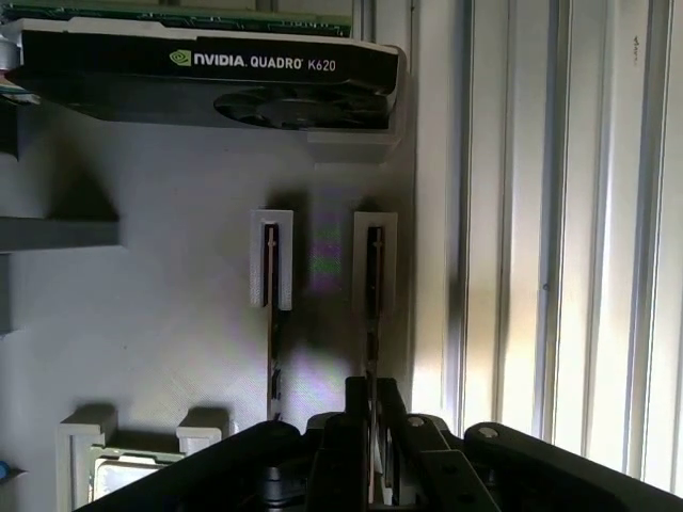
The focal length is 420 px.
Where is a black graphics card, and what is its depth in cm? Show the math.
Position in the image: (112, 69)
Edge pixels: (20, 64), (396, 87)
Size in the image = √((396 - 20)² + (87 - 64)²) = 377 px
Actual size ≈ 8.4 cm
Distance from the camera = focal length · actual size / size in the image = 420 · 8.4 / 377 = 9.4 cm
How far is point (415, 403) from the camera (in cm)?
17.7
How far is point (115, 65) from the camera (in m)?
0.09
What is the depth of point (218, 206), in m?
0.17
